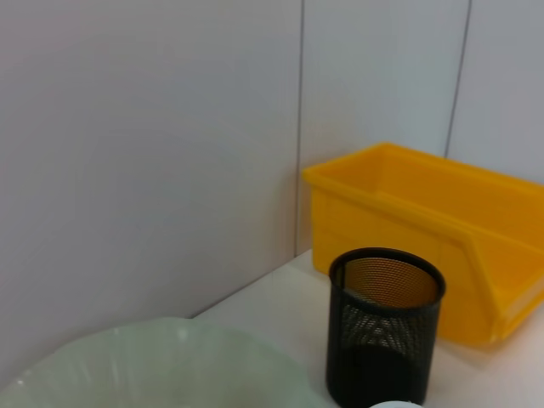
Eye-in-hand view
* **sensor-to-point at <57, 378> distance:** 35.7 centimetres
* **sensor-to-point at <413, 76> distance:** 69.8 centimetres
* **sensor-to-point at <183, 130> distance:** 42.4 centimetres
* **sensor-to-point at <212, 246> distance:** 49.0 centimetres
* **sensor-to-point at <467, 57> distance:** 79.2 centimetres
